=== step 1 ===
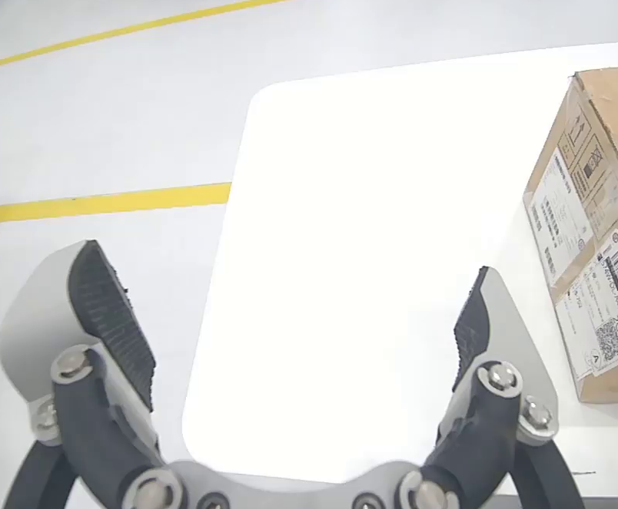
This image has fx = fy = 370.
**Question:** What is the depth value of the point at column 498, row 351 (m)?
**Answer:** 0.09

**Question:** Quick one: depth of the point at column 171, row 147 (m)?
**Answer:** 1.55

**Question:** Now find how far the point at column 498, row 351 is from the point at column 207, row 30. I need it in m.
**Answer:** 2.41

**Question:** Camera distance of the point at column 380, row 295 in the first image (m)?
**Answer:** 0.41

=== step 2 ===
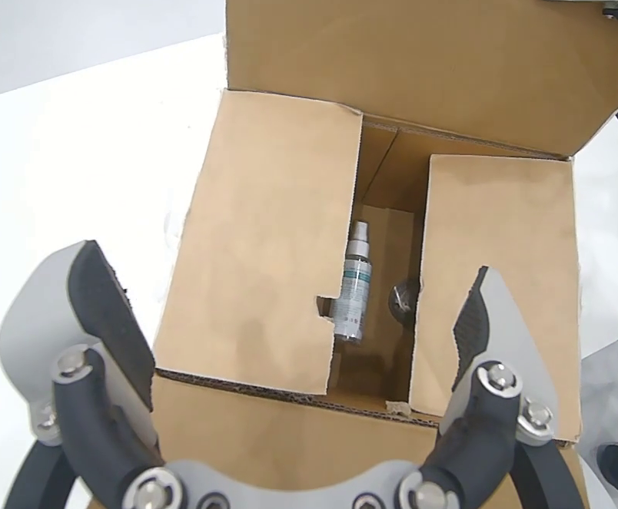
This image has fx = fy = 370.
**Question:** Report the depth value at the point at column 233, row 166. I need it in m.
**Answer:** 0.28

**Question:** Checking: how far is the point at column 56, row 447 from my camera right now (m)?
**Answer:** 0.08

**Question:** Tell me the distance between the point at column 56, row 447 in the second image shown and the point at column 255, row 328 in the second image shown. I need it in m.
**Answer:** 0.18

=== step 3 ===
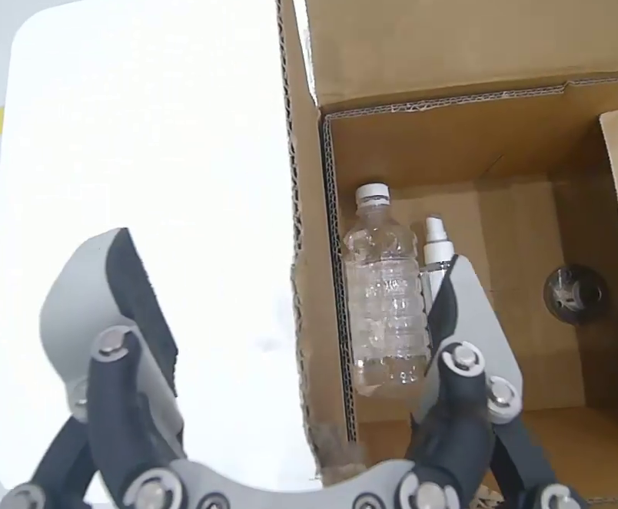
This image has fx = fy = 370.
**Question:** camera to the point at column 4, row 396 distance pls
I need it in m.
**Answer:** 0.37

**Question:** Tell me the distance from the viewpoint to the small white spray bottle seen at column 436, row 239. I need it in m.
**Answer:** 0.32

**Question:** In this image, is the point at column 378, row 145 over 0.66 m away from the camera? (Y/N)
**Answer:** N

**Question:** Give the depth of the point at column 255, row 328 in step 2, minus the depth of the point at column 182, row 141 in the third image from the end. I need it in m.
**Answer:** -1.31

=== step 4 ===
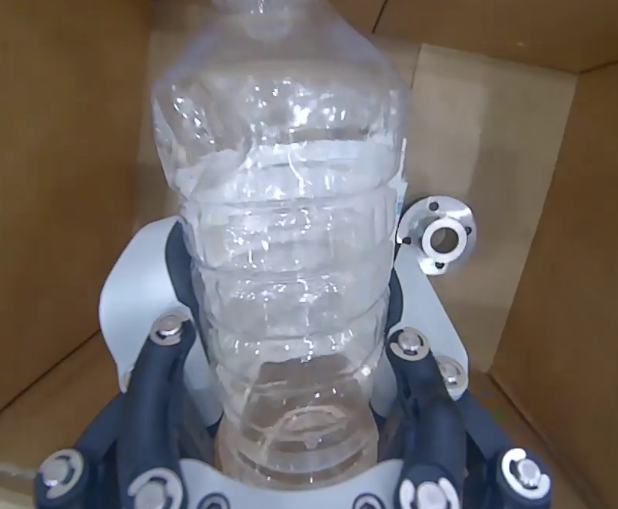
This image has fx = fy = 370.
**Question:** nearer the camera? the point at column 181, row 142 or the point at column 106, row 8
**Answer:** point at column 181, row 142

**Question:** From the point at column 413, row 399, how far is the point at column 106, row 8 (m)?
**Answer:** 0.23

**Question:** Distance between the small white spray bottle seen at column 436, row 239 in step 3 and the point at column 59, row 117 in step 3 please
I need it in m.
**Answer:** 0.45

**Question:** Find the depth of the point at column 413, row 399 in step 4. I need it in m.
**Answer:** 0.08

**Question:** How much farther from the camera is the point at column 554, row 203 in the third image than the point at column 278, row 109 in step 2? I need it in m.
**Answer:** 0.05

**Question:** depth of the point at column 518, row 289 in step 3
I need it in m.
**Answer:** 0.35

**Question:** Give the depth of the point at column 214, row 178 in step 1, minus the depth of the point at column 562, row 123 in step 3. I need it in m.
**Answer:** 1.15

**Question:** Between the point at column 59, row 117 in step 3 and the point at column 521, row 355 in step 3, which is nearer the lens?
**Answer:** point at column 521, row 355 in step 3

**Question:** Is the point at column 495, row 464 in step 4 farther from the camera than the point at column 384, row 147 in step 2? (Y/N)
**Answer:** N

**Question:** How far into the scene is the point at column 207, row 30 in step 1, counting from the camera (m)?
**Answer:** 2.03

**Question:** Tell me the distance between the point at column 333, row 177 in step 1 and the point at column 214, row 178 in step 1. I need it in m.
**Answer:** 1.00

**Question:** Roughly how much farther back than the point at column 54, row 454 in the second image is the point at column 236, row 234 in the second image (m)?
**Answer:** 0.19

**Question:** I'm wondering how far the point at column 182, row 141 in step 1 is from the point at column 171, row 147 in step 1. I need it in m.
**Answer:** 0.06

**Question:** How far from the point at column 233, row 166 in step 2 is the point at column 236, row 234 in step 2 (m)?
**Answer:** 0.06

